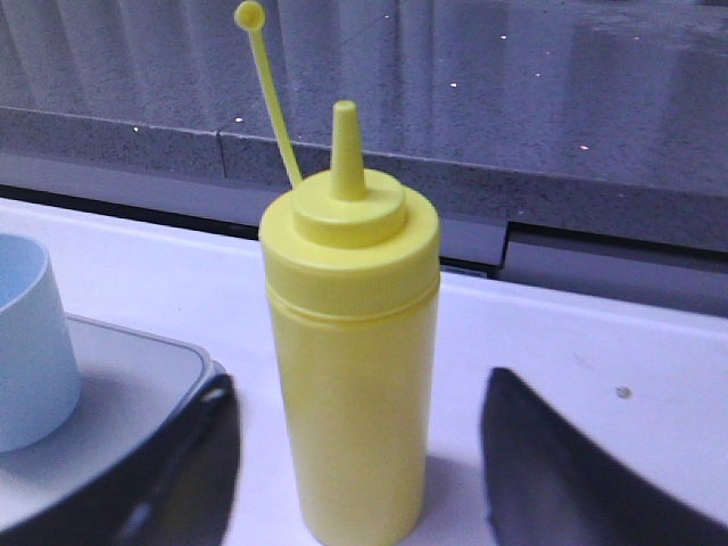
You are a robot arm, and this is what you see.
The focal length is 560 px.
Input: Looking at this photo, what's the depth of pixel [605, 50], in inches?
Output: 23.9 inches.
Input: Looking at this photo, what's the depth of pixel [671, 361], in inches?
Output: 14.1 inches.
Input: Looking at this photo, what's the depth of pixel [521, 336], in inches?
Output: 15.0 inches.
